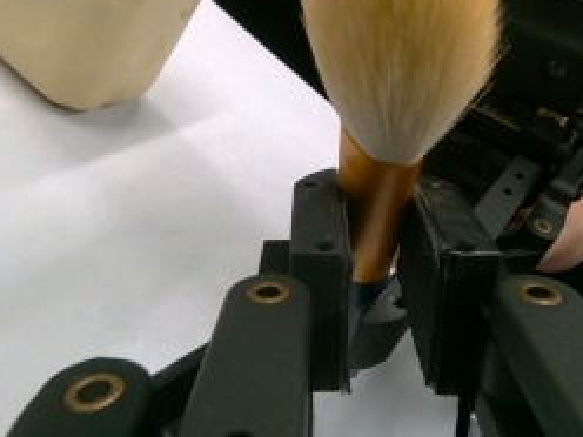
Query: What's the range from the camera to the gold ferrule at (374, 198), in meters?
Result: 0.091 m.
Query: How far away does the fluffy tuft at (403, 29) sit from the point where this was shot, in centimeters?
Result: 7.0 cm.
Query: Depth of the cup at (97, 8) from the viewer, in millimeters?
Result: 252 mm.
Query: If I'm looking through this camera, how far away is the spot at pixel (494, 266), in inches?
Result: 3.0 in.
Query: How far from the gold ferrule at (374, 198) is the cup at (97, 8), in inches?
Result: 8.6 in.
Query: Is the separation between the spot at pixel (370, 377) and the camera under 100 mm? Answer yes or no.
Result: No.
